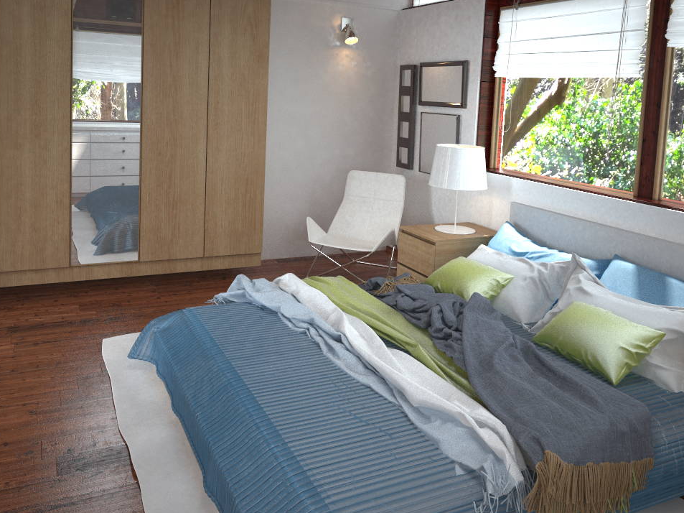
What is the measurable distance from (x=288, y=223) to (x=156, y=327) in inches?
90.7

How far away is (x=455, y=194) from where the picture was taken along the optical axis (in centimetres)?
487

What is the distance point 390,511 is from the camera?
1.88 meters

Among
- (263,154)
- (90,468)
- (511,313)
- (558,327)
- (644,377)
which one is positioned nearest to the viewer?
(90,468)

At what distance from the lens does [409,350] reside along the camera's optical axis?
9.15 ft

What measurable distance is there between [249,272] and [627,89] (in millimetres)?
2985

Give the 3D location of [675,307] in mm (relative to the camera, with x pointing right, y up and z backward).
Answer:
(1475, -220, -2874)

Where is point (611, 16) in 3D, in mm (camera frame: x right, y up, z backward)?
(1591, 1399, -3525)

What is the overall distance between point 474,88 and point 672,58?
150cm

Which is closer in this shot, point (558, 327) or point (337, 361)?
point (337, 361)

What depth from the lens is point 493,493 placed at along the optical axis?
1.93m

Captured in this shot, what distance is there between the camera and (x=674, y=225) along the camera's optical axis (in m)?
3.25

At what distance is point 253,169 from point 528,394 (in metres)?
2.82

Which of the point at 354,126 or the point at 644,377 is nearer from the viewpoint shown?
the point at 644,377

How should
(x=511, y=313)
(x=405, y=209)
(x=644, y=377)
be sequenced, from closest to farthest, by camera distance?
(x=644, y=377)
(x=511, y=313)
(x=405, y=209)

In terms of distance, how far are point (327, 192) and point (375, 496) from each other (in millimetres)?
3777

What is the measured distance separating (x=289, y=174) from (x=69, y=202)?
1854 millimetres

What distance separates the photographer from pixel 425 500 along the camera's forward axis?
6.33ft

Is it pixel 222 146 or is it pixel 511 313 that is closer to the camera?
pixel 511 313

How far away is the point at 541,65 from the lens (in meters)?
4.03

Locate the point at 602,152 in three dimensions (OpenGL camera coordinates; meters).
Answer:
(1.57, 0.62, -3.75)

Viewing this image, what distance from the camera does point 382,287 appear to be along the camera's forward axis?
350 cm

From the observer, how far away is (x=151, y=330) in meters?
3.22
